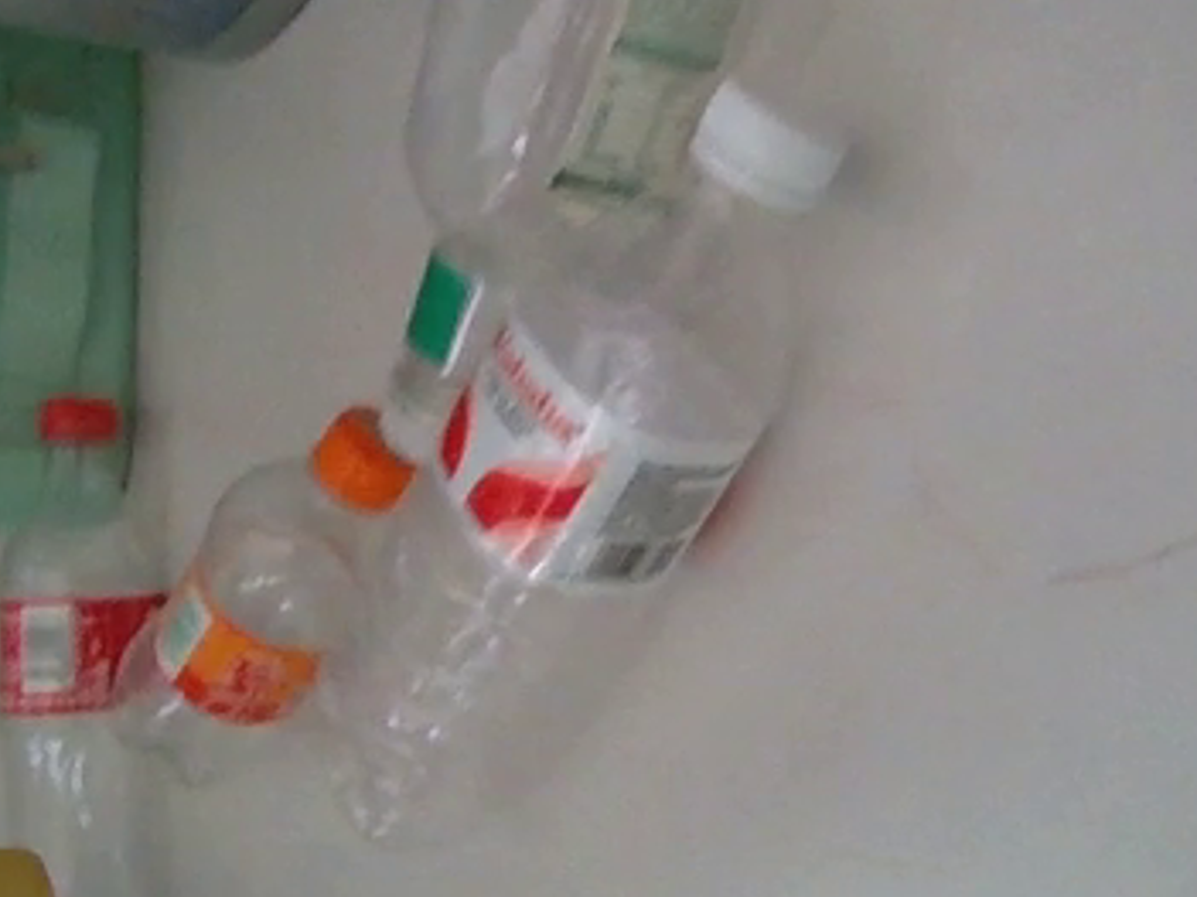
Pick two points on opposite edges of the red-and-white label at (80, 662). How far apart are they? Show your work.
Actual span ≈ 4.4 cm
Opposite edges: (80, 598), (80, 711)
Apparent span = 711 - 598 = 113 px
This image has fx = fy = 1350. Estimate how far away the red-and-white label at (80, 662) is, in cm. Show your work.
Distance = focal length * actual span / apparent span = 1350 * 4.4 / 113 = 52.6 cm
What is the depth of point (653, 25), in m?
0.317
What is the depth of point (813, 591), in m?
0.330
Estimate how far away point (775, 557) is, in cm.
33.8
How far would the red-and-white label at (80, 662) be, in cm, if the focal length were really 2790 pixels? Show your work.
Distance = focal length * actual span / apparent span = 2790 * 4.4 / 113 = 108.6 cm
